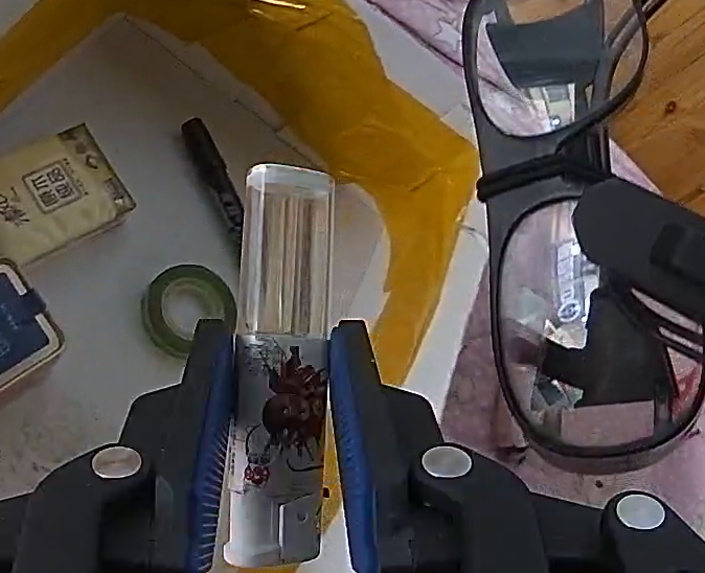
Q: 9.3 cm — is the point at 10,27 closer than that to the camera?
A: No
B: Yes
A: A: No
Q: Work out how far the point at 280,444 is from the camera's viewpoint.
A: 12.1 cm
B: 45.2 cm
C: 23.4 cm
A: A: 12.1 cm
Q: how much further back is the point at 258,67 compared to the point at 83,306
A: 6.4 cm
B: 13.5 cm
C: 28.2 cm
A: A: 6.4 cm
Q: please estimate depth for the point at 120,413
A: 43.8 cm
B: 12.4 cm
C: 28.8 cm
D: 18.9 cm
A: C: 28.8 cm
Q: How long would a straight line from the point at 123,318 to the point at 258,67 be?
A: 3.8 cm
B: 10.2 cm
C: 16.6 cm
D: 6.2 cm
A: C: 16.6 cm
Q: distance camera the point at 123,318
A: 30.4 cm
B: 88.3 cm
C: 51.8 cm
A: A: 30.4 cm
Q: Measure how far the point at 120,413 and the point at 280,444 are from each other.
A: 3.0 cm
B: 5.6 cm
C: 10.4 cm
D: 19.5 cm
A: D: 19.5 cm
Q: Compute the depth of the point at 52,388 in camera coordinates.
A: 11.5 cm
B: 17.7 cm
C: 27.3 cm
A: C: 27.3 cm
